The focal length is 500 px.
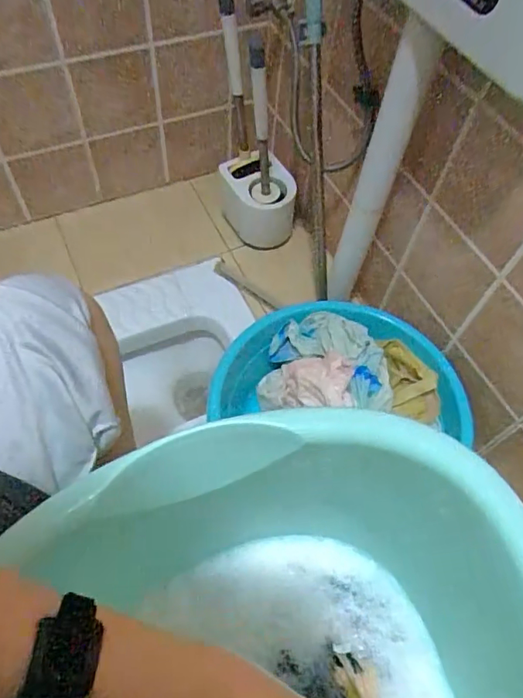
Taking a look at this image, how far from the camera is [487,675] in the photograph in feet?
1.764

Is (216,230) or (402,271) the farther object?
(216,230)

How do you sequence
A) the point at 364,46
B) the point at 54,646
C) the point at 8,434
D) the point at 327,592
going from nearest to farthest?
1. the point at 54,646
2. the point at 8,434
3. the point at 327,592
4. the point at 364,46

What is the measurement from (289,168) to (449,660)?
84.8 centimetres

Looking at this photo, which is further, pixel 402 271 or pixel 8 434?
pixel 402 271

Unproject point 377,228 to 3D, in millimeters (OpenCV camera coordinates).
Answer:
(188, -196, 820)

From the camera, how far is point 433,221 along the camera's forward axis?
743mm

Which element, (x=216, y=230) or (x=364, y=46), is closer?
(x=364, y=46)

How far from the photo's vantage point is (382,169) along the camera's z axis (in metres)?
0.721

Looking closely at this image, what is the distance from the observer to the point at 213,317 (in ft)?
3.402

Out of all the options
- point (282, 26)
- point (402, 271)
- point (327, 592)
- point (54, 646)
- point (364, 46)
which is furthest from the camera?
point (282, 26)

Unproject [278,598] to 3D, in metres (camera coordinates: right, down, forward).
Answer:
(0.019, 0.282, 0.569)

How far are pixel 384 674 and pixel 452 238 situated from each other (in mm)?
560

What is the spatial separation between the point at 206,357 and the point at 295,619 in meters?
0.579

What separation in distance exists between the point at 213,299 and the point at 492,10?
68.7cm

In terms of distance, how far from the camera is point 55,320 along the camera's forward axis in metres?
0.409

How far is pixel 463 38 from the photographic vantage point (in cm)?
50.2

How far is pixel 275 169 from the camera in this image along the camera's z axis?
981 millimetres

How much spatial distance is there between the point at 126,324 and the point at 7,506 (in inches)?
23.90

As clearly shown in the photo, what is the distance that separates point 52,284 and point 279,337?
1.465ft

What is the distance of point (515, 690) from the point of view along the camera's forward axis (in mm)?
522

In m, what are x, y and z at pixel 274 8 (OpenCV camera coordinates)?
(0.022, -0.597, 0.882)

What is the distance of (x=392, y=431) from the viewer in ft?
1.345
